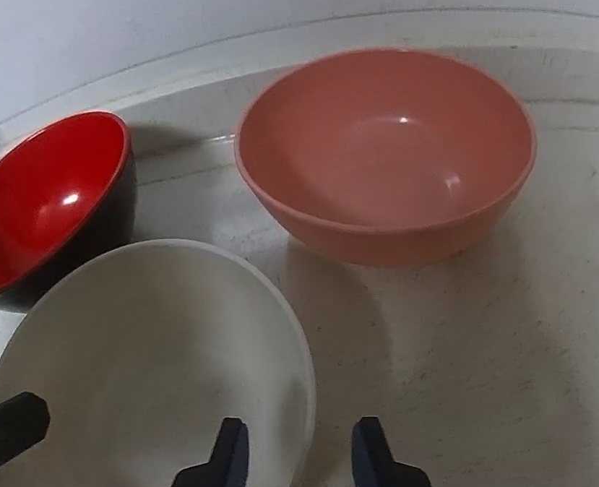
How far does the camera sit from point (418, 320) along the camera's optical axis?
0.584 ft

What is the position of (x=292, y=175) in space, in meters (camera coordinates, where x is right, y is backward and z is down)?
(-0.003, -0.209, -0.032)

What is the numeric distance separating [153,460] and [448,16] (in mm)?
274

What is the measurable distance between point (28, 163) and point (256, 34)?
0.496ft

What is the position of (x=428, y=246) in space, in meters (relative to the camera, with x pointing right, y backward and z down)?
(0.045, -0.153, 0.000)

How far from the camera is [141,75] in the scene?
253 mm

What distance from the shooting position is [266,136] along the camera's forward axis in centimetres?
20.4

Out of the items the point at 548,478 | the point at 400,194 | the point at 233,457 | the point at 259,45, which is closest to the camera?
the point at 233,457

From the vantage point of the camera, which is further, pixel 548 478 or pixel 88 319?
pixel 88 319

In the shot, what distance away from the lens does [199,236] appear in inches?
9.08

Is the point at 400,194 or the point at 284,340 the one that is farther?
the point at 400,194

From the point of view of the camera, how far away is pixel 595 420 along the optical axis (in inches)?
5.31

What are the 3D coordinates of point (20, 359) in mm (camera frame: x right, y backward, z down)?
(-109, -145, 41)

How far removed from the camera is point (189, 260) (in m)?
0.154

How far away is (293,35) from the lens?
0.240 m

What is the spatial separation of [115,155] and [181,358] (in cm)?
11.1

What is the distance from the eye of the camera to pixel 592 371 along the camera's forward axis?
147 millimetres

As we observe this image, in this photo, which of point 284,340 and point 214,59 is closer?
point 284,340

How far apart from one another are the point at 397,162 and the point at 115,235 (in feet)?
0.452

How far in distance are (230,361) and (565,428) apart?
136 millimetres

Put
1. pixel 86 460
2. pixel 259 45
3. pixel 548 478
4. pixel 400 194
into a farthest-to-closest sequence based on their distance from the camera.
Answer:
pixel 259 45
pixel 400 194
pixel 86 460
pixel 548 478

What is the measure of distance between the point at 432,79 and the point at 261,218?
11.4cm

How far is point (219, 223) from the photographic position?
234mm
